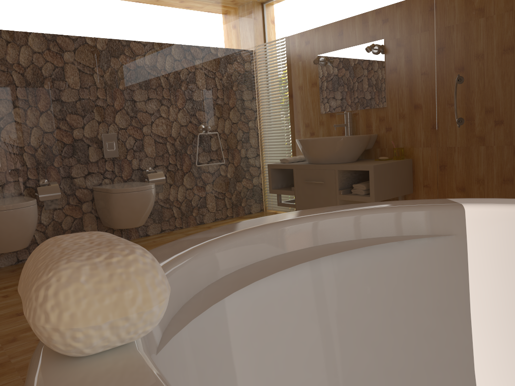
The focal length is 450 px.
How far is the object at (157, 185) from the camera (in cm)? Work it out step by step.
Edges: (146, 180), (164, 180)
Actual span ≈ 16.2 cm
Span in pixels = 164 − 146 = 18 px
Depth = focal length × actual span / span in pixels = 450 × 16.2 / 18 = 405.0 cm
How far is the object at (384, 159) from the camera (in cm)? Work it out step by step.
Edges: (377, 159), (389, 159)
Actual span ≈ 9.6 cm
Span in pixels = 389 − 377 = 12 px
Depth = focal length × actual span / span in pixels = 450 × 9.6 / 12 = 360.0 cm
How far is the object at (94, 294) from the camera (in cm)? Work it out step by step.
Edges: (18, 291), (170, 291)
Actual span ≈ 12.8 cm
Span in pixels = 170 − 18 = 152 px
Depth = focal length × actual span / span in pixels = 450 × 12.8 / 152 = 37.9 cm
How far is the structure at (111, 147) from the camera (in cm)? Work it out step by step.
Edges: (109, 133), (111, 157)
Actual span ≈ 20.4 cm
Span in pixels = √((111 − 109)² + (157 − 133)²) = 24 px
Depth = focal length × actual span / span in pixels = 450 × 20.4 / 24 = 382.5 cm
